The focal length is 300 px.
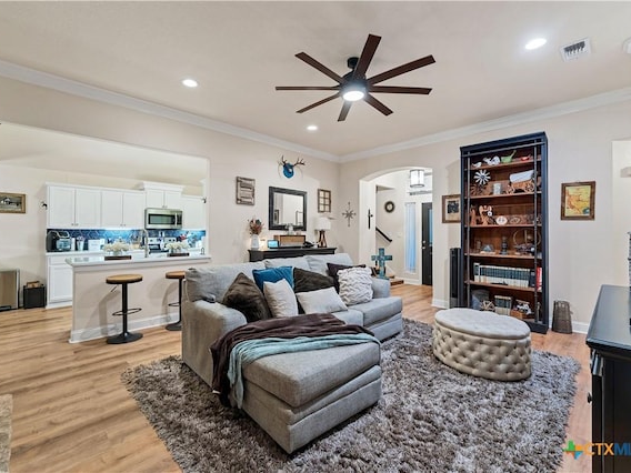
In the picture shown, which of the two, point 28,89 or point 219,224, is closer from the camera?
point 28,89

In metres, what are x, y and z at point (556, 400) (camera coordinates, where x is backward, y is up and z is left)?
(-2.24, -1.19, -1.74)

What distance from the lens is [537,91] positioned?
3598mm

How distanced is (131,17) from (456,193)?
462 cm

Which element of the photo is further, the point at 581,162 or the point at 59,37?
the point at 581,162

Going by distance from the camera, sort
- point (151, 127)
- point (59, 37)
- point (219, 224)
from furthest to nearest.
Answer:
point (219, 224) > point (151, 127) > point (59, 37)

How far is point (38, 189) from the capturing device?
17.3 feet

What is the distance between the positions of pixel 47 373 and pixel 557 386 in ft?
14.0

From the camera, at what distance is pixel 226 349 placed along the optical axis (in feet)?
6.61

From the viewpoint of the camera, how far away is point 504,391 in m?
2.34

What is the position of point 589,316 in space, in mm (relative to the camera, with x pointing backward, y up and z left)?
(-3809, -990, -3362)

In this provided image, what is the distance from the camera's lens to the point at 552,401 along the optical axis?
2.22 m

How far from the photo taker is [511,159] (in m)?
4.20

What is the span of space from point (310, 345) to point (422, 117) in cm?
374

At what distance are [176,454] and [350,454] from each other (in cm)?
97

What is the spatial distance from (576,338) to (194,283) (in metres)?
4.35

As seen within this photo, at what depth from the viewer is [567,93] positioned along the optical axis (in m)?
3.67

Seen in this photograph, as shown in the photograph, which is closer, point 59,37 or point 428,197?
point 59,37

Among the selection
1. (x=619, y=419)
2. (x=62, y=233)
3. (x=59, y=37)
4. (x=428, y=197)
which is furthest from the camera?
(x=428, y=197)

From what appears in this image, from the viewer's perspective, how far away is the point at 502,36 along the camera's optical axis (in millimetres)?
2543

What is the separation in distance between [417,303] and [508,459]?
3.72m

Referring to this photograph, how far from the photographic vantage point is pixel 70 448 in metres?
1.68

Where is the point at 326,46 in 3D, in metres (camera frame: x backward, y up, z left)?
(-2.64, 1.69, -0.09)
